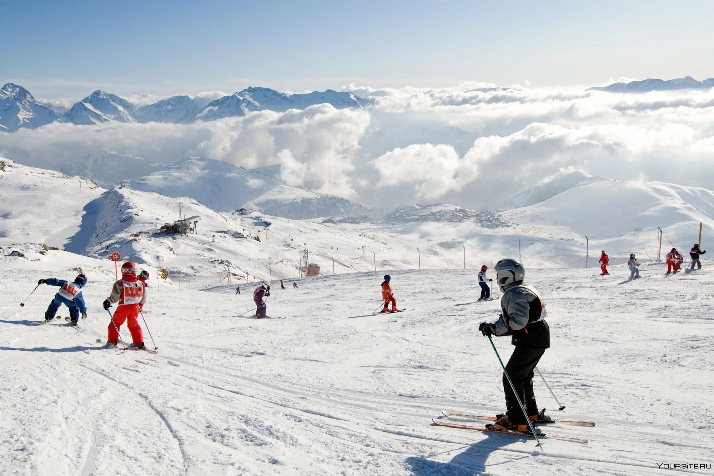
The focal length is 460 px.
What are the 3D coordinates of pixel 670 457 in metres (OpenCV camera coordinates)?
(3.04, 2.12, 4.45)

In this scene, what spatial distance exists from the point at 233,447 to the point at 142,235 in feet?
246

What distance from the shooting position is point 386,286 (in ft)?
55.0

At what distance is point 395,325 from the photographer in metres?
13.8

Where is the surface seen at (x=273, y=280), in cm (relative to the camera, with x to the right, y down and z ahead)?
(-836, 431, 4634)

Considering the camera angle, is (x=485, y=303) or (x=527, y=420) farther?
(x=485, y=303)

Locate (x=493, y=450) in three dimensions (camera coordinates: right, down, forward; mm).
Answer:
(1392, 2171, 4703)

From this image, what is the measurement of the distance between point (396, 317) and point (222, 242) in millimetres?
62029

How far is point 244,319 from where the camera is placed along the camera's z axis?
572 inches

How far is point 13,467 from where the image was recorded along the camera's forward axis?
405cm

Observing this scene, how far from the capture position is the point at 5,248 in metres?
29.5

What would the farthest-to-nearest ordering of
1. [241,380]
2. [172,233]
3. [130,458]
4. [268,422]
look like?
[172,233] > [241,380] > [268,422] > [130,458]

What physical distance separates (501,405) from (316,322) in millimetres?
8427

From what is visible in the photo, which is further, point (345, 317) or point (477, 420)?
point (345, 317)

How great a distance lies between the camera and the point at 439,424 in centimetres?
539

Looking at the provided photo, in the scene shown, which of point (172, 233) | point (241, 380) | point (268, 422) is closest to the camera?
point (268, 422)

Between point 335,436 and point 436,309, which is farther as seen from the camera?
point 436,309

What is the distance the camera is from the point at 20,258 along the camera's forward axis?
1008 inches

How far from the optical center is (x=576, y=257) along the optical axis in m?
76.1

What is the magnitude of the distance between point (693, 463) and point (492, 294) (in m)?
15.4

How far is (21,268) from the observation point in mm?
23688

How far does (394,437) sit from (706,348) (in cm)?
732

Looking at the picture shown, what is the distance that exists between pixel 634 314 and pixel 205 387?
1219cm
